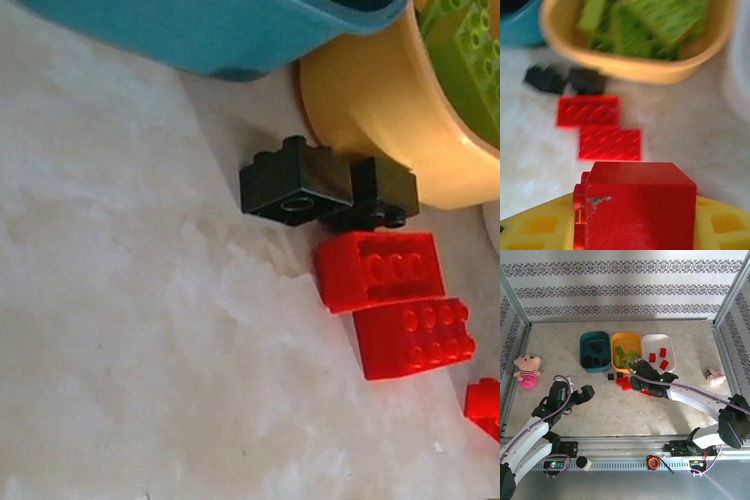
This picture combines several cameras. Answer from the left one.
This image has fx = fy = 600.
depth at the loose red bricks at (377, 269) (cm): 25
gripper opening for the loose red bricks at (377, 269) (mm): 31
